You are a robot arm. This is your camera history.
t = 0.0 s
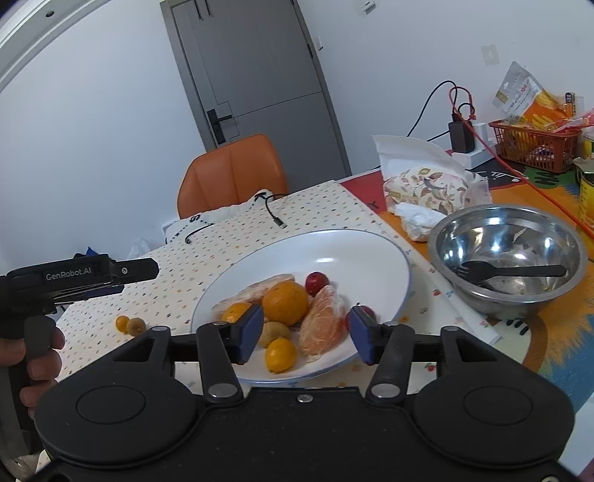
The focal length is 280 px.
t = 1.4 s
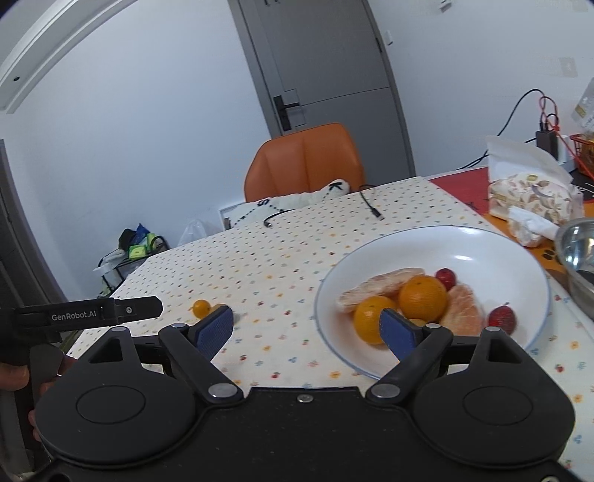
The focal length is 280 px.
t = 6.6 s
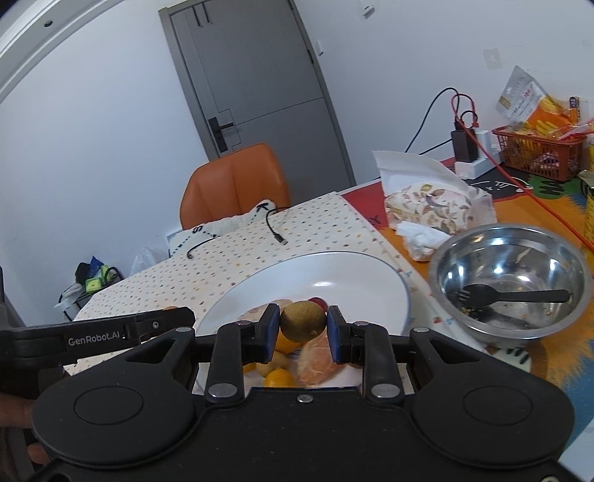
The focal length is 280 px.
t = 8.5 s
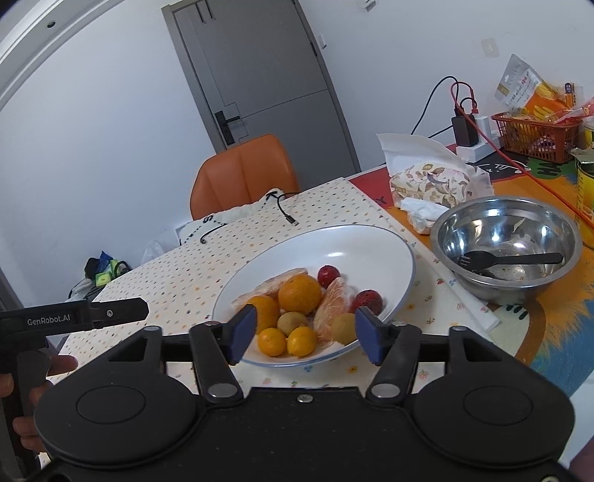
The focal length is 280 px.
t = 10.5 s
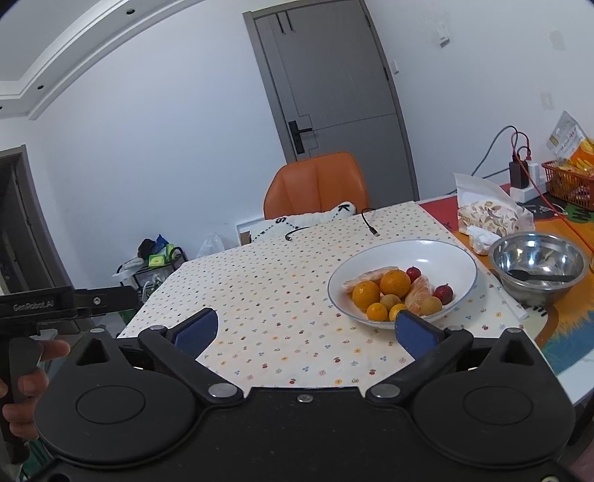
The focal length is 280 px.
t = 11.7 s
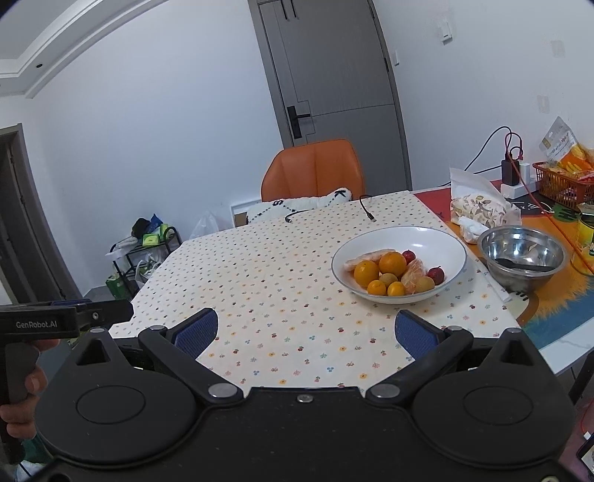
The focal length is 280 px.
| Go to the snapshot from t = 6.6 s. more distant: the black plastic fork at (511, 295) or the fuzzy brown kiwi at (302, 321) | The black plastic fork. |
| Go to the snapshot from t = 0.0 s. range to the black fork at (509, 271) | 20 centimetres. |
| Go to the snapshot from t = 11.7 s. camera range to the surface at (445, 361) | 7 centimetres. |
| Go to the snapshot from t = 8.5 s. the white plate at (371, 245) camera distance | 30 centimetres. |
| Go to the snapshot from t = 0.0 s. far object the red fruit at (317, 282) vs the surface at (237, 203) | The surface at (237, 203). |
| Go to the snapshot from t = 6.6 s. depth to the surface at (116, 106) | 136 centimetres. |
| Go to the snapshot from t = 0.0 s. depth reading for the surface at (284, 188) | 90 centimetres. |
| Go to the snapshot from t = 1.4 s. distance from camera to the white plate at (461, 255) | 26 centimetres. |
